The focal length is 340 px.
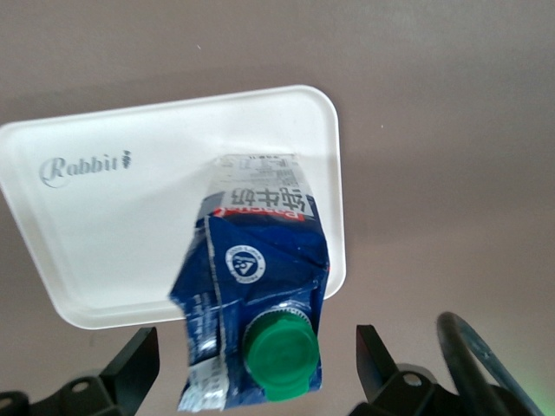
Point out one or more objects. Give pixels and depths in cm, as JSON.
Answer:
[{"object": "milk", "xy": [257, 303], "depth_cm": 13.5}]

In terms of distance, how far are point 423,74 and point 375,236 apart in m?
0.155

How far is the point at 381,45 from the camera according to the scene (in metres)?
0.276

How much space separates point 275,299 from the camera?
0.448ft

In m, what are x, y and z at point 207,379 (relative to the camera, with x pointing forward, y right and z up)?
(0.136, -0.029, -0.069)

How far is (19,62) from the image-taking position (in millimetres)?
269

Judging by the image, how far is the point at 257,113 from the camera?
0.933 ft

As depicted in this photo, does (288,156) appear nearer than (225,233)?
No

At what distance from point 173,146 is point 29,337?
0.277 meters

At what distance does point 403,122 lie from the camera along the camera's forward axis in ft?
0.983

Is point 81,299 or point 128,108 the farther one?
point 81,299

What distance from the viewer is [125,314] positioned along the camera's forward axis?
0.356 metres

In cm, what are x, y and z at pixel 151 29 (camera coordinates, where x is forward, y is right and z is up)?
(26.4, -10.2, 14.3)

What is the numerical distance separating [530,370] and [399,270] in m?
0.242

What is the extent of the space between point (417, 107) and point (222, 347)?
261 millimetres

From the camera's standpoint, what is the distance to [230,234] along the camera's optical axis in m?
0.151

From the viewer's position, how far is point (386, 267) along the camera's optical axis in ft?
1.159

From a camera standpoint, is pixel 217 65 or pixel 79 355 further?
pixel 79 355
